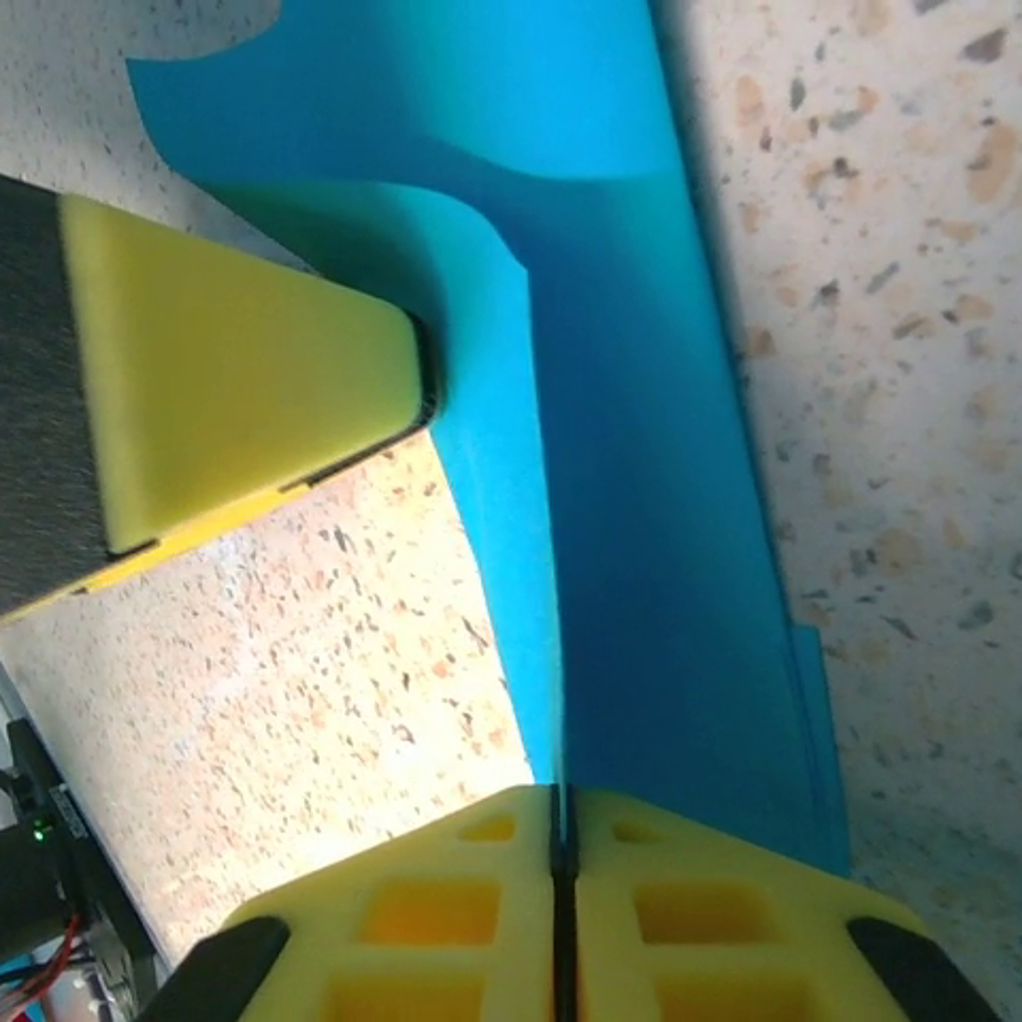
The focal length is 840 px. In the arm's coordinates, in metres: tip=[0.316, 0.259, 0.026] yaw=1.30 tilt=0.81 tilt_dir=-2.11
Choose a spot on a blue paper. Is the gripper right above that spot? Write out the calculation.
Blue paper: pixel (471, 160)
Where the gripper would land: (620, 794)
Offset right in the picture ≈ -0.027 m
Offset up in the picture ≈ 0.075 m
Picture right, in the arm's axes = (cos(yaw), sin(yaw)) = (cos(1.30), sin(1.30)) = (0.267, 0.964)
Picture up, in the arm's axes = (-sin(yaw), cos(yaw)) = (-0.964, 0.267)
Move = offset right × picture right + offset up × picture up = -0.027 × (0.267, 0.964) + 0.075 × (-0.964, 0.267) = (-0.080, -0.006) m
Goal = tip + move = (0.316, 0.259) + (-0.080, -0.006) = (0.236, 0.253) m
Length of the move = √((-0.080)² + (-0.006)²) = 0.080 m
Lined up (within 0.02 m)? 0.080 ≥ 0.02, so no
